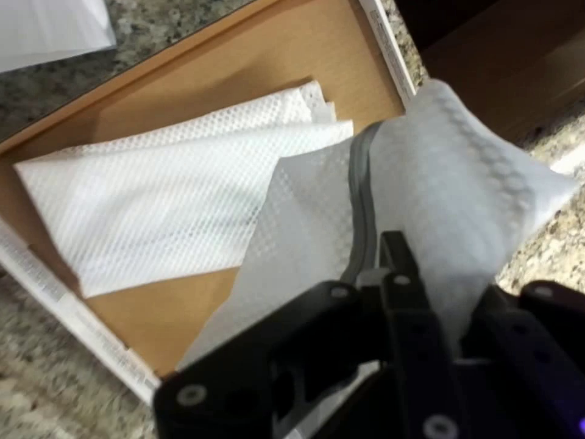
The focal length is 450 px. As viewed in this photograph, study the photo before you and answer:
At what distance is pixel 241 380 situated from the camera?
9.0 cm

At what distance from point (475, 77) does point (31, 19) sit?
28.38 inches

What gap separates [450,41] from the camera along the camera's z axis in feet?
3.530

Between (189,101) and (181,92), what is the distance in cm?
1.0

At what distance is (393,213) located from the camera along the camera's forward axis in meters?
0.167

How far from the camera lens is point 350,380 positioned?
0.124m

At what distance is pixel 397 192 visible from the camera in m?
0.167

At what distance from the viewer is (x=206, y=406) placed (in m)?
0.084

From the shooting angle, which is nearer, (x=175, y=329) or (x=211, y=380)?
(x=211, y=380)

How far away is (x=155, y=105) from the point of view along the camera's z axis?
420mm

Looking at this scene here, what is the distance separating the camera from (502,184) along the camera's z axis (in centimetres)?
13.0

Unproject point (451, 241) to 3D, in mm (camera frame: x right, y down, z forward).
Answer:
(48, 7, 132)

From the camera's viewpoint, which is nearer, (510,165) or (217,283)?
(510,165)

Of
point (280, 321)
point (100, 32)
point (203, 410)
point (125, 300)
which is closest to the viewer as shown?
point (203, 410)

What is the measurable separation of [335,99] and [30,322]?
37.6 centimetres

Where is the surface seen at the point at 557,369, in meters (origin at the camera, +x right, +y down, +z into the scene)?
(0.050, 0.029, 0.081)

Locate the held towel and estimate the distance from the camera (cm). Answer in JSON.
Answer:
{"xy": [458, 189], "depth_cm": 13.8}

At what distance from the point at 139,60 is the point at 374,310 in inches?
14.49
